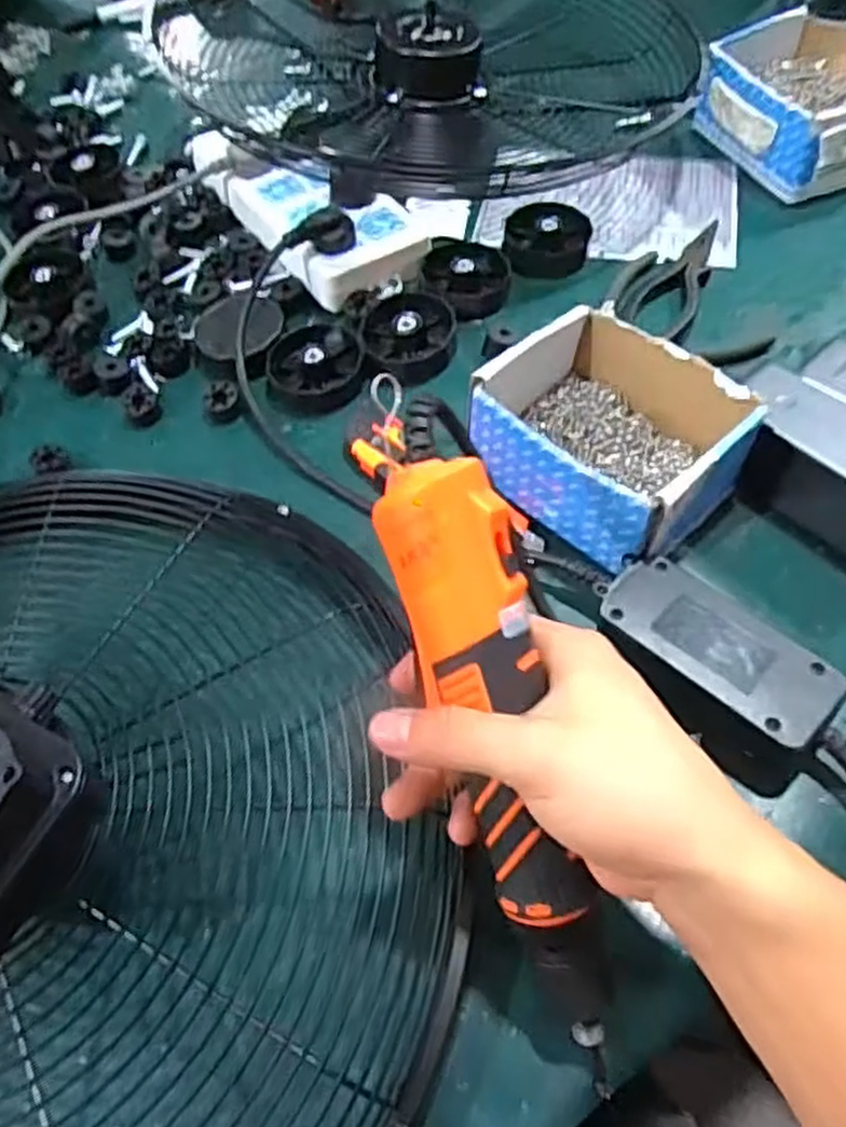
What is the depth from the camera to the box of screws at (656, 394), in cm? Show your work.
Edges: (496, 356), (715, 511)
Actual size across the line of sight ≈ 15.9 cm
Apparent size = √((715 − 496)² + (511 − 356)²) = 268 px
Focal length ≈ 800 px
Depth = focal length × actual size / apparent size = 800 × 15.9 / 268 = 47.5 cm
